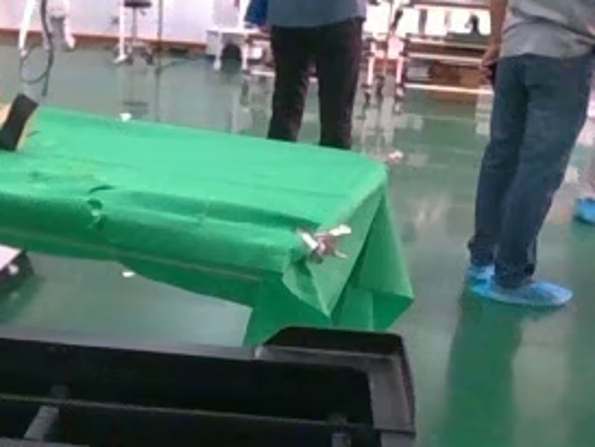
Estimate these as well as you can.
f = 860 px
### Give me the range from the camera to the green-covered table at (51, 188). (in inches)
46.8 in.

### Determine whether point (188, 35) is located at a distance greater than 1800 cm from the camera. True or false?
False.

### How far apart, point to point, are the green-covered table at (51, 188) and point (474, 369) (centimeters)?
154.2 cm.

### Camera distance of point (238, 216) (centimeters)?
114.2 cm.

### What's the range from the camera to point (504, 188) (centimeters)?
289.7 cm.

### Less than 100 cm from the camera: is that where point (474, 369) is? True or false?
False.

